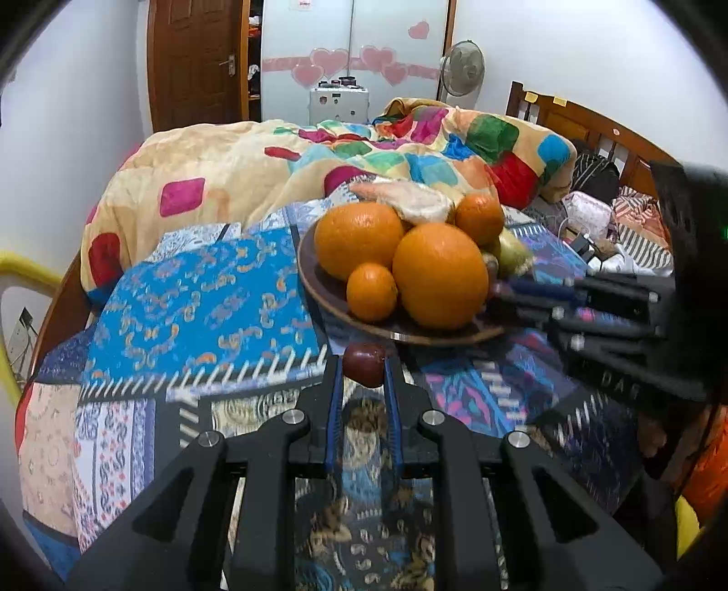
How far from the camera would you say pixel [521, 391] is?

About 0.147 m

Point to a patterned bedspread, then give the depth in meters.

[204, 296], 0.199 m

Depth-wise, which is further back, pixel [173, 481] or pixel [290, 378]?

Pixel [290, 378]

